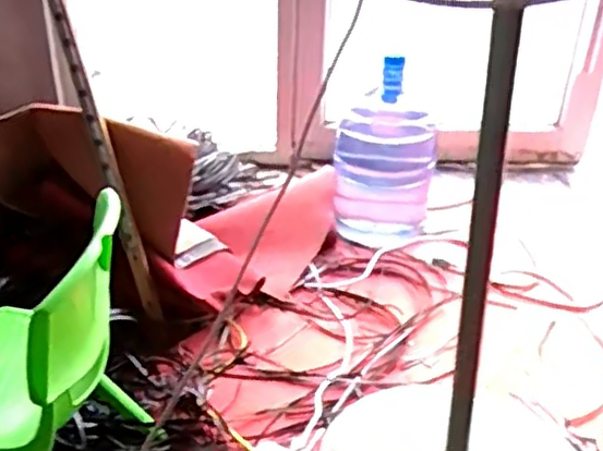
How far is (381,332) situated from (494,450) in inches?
16.99

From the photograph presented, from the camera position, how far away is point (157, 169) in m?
1.54

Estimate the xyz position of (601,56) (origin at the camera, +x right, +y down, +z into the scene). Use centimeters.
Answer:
(85.7, -48.1, 225.9)

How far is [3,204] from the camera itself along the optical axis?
174.5 cm

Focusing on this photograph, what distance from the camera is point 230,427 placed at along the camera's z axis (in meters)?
1.32

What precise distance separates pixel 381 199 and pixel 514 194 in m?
0.46

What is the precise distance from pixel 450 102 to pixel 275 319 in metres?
0.71

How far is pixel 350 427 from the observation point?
4.301 feet

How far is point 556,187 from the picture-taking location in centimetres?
237.1

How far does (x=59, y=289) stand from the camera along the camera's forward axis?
800 mm

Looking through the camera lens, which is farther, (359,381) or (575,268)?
(575,268)

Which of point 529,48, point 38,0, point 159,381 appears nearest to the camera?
point 159,381

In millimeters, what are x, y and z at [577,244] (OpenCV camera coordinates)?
(725, 56, 2018)

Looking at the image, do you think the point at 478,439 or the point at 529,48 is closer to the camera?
the point at 478,439

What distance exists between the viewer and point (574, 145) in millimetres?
2425

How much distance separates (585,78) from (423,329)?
1082 mm

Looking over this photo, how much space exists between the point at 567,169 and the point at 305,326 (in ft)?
4.10

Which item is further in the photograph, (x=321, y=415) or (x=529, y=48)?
(x=529, y=48)

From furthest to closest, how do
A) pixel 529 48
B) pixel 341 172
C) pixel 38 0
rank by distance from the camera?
pixel 529 48 > pixel 341 172 > pixel 38 0

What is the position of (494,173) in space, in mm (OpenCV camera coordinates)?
(246, -64, 979)

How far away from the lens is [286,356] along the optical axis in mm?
1529

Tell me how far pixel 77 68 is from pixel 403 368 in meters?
0.90

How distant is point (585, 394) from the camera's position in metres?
1.45
